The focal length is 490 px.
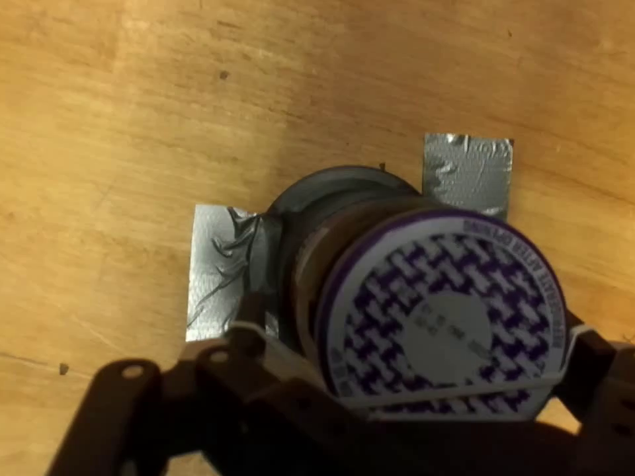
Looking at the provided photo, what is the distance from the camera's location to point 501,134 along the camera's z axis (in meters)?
0.260

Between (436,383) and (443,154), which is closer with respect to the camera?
(436,383)

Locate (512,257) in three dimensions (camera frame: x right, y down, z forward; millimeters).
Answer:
(48, 5, 120)

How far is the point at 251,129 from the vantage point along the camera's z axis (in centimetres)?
24.4

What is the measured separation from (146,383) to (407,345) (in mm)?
60

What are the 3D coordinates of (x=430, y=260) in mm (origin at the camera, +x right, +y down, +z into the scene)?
(27, 5, 118)

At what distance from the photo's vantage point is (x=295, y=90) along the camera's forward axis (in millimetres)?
245

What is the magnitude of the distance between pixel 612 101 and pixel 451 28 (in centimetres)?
9.7

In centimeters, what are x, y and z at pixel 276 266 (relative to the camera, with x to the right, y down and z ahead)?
(-2.1, 1.5, 24.7)

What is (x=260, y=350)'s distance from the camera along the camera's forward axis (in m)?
0.127

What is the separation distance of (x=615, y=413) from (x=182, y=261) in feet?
0.658

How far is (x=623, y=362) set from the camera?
115 millimetres

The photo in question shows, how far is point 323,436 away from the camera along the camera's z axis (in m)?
0.082

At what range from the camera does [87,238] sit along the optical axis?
0.786 ft

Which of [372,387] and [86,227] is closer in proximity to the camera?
[372,387]

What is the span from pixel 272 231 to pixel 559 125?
16.3 cm

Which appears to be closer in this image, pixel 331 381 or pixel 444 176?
pixel 331 381

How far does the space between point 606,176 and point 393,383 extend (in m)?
0.216

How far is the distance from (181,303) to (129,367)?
14.8 centimetres

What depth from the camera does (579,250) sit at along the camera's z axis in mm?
273

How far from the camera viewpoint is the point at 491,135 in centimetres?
25.9
